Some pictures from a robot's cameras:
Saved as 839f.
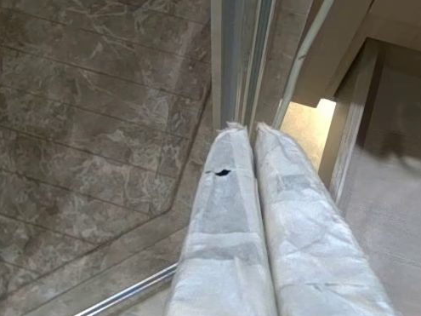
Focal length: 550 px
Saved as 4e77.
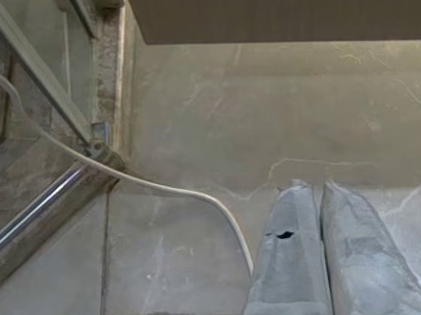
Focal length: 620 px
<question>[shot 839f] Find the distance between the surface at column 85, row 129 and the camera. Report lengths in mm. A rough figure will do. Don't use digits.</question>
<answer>One thousand forty-seven millimetres</answer>
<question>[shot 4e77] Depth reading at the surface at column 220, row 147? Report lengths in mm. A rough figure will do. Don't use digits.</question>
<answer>Six hundred ninety-two millimetres</answer>
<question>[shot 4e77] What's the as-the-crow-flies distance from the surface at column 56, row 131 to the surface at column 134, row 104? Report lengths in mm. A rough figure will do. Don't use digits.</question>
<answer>Ninety-four millimetres</answer>
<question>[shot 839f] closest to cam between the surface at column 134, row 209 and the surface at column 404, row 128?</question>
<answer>The surface at column 404, row 128</answer>
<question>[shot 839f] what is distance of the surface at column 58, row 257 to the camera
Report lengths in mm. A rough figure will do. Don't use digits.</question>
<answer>Nine hundred eighty-three millimetres</answer>
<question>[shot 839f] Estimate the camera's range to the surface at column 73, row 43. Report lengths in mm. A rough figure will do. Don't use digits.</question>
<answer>One thousand ninety-two millimetres</answer>
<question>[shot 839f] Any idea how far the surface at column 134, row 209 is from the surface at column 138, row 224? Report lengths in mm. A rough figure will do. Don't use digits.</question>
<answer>Twenty-eight millimetres</answer>
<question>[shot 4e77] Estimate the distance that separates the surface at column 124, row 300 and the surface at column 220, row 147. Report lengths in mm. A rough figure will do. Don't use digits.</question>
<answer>One hundred ninety-seven millimetres</answer>
